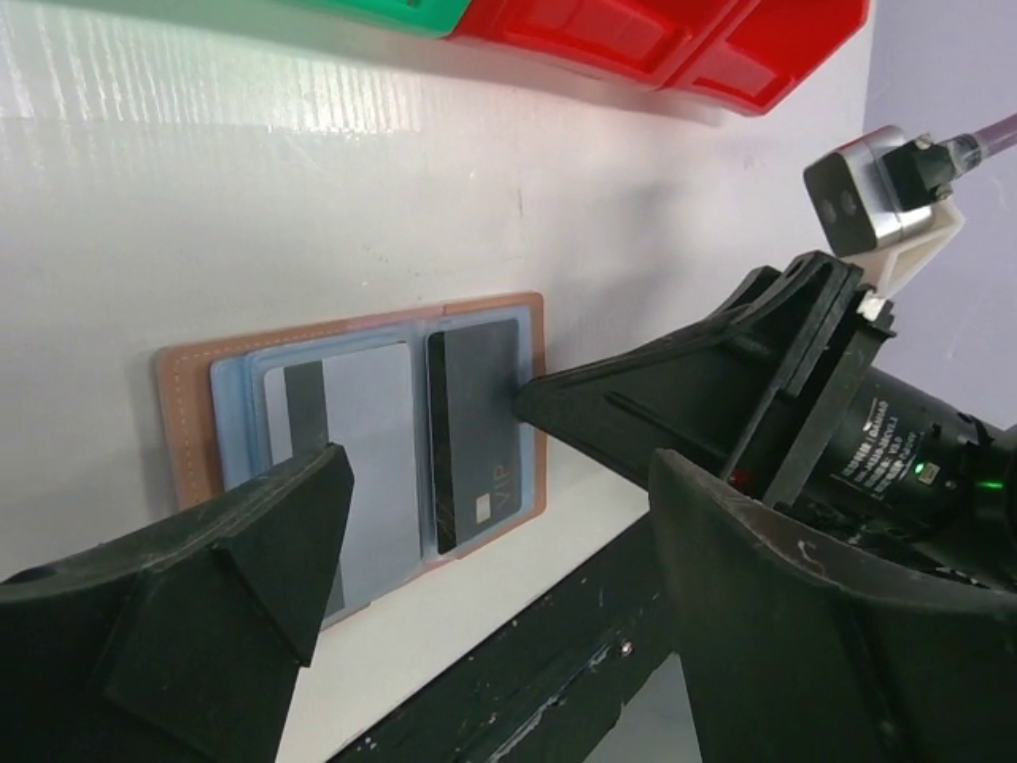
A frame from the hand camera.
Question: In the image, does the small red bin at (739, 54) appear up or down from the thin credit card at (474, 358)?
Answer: up

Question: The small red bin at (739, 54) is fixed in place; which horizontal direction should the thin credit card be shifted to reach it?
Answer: right

